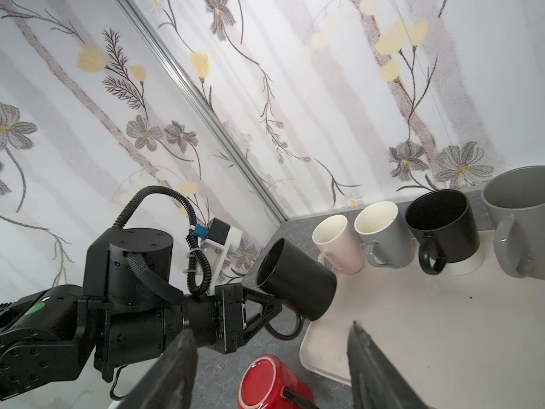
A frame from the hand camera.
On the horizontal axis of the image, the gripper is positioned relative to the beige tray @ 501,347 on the left.
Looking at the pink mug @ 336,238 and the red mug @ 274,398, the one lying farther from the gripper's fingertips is the pink mug.
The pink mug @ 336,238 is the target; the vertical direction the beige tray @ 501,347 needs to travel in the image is up.
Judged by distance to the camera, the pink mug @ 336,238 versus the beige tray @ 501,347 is farther.
